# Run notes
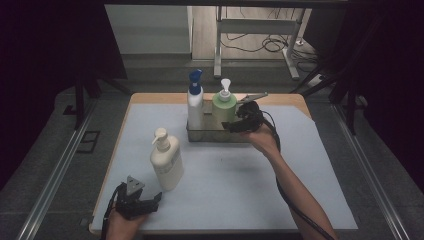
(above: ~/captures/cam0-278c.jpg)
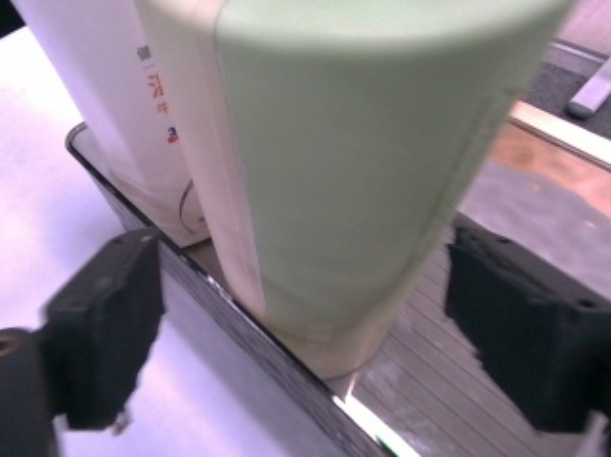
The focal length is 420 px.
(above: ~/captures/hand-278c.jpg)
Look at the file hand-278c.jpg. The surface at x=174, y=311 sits 22.5 cm from the camera.
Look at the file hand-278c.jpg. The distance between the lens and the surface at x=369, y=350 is 20.1 cm.
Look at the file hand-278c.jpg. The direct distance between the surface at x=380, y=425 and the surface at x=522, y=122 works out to 15.5 cm.
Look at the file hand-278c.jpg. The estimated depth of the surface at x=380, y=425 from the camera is 19.5 cm.
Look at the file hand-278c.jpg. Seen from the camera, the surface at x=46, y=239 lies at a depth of 24.8 cm.
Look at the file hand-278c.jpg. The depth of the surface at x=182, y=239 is 22.7 cm.
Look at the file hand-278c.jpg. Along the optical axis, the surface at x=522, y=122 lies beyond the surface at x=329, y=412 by 5.4 cm.
